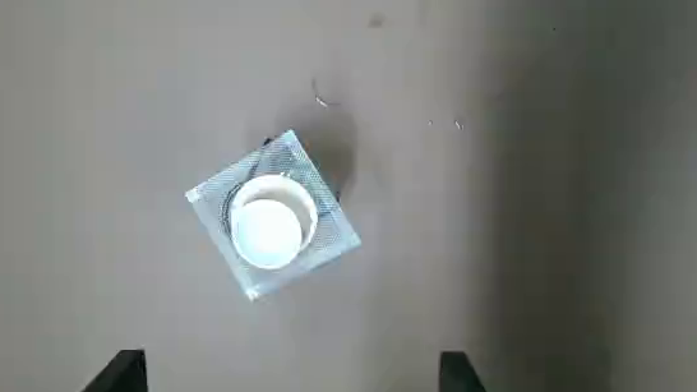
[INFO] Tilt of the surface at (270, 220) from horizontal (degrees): 2
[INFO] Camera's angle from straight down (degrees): 12
